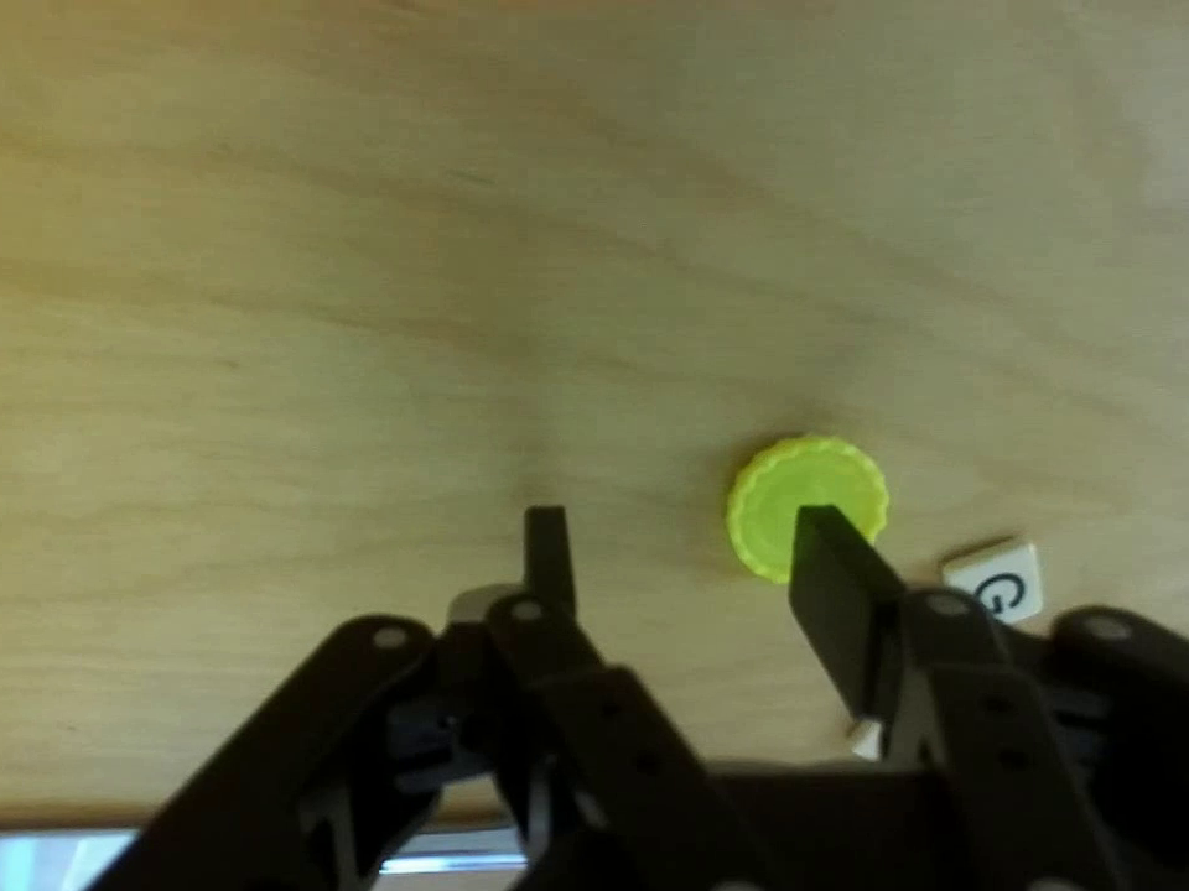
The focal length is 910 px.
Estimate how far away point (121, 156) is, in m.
0.14
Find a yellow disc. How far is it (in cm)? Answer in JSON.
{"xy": [806, 472], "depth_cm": 17.2}
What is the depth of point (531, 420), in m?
0.17
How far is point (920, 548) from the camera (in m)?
0.19
